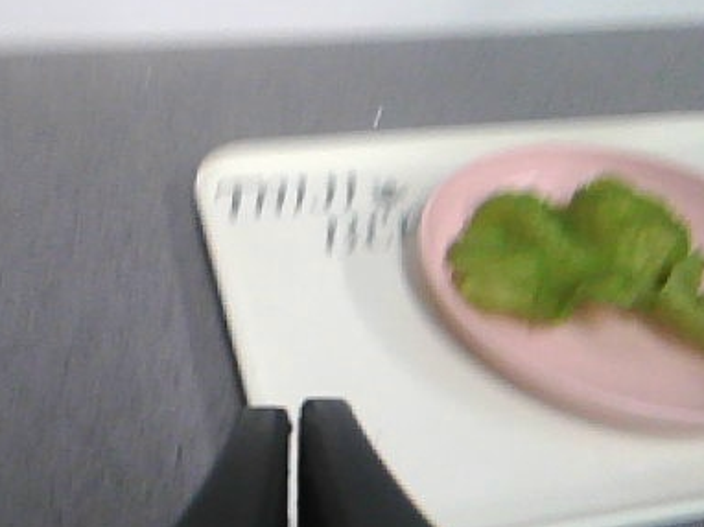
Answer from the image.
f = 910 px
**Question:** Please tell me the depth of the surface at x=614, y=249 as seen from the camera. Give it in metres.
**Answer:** It's about 0.452 m away.

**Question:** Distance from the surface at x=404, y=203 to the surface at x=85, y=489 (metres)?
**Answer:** It comes to 0.239 m.

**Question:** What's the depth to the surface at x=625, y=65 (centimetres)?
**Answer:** The depth is 67.9 cm.

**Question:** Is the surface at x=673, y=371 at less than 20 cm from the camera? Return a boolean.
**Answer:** false

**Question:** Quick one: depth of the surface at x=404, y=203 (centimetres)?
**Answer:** About 50.1 cm from the camera.

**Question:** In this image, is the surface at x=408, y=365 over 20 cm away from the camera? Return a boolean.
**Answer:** true

